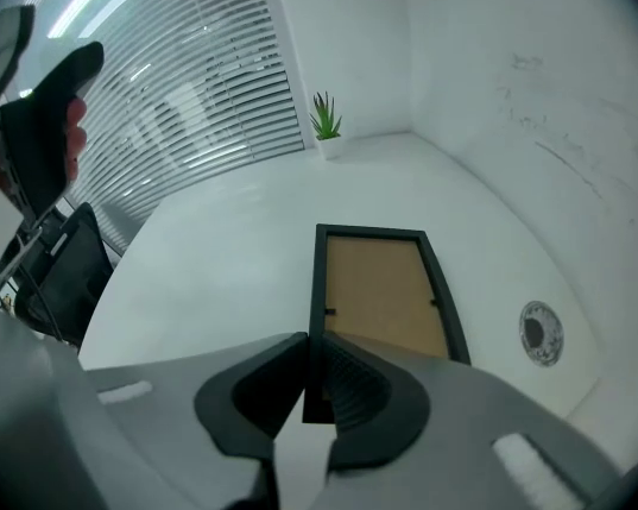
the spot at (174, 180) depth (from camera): 46.5 cm
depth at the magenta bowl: Not found
